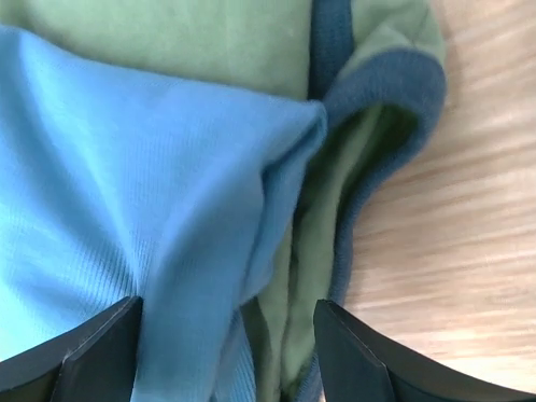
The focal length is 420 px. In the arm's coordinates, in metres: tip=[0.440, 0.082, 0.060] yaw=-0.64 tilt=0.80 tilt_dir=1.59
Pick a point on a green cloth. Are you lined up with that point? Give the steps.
Green cloth: pixel (250, 43)
Spot straight below the gripper: (226, 309)
Error right in the image ≈ -0.002 m
Error up in the image ≈ 0.088 m
Image right, in the arm's axes = (cos(yaw), sin(yaw)) = (cos(-0.64), sin(-0.64)) = (0.802, -0.597)
Image up, in the arm's axes = (-sin(yaw), cos(yaw)) = (0.597, 0.802)
Move = error right * image right + error up * image up = -0.002 * (0.802, -0.597) + 0.088 * (0.597, 0.802) = (0.051, 0.072) m
Target = tip + move = (0.440, 0.082) + (0.051, 0.072) = (0.491, 0.154) m
Distance to move = sqrt(0.051^2 + 0.072^2) = 0.088 m
Lined up (within 0.02 m)? 0.088 >= 0.02, so no
